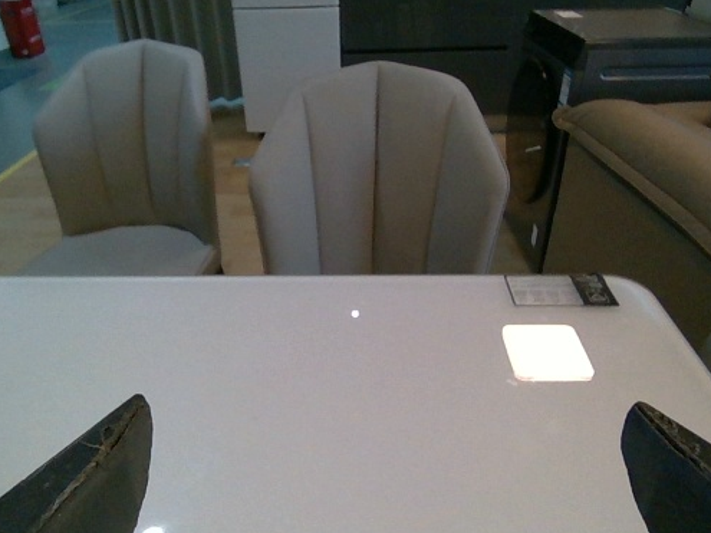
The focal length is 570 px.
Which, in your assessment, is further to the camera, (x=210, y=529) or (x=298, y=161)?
(x=298, y=161)

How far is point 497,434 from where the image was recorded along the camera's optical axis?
0.57 metres

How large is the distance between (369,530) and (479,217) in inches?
27.05

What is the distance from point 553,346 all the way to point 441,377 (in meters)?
0.15

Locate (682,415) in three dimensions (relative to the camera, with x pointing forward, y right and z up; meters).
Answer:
(0.593, 0.340, -0.156)

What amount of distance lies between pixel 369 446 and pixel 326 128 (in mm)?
646

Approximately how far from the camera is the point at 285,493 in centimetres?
49.9

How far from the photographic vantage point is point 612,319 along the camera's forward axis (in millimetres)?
737

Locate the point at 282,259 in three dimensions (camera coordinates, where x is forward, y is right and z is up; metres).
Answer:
(1.046, -0.134, 0.013)

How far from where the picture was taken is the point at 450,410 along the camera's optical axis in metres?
0.60

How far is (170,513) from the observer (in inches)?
18.57

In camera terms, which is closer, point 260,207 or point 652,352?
point 652,352

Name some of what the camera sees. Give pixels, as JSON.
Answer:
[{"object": "black cabinet", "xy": [626, 62]}, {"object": "beige chair", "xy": [125, 157]}, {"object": "brown sofa", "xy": [655, 183]}]

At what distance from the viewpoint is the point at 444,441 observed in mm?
561

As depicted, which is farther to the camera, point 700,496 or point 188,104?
point 188,104

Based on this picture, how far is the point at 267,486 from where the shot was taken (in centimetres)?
50.7

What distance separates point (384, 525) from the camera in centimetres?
47.5

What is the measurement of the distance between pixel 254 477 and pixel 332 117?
69.7cm
